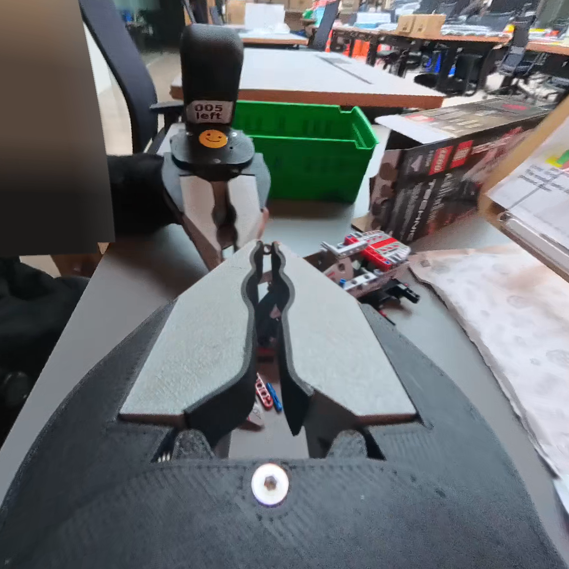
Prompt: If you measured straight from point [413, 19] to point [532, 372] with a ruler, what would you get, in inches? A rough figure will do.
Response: 142 inches.

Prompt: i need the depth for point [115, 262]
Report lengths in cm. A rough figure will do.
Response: 37 centimeters.

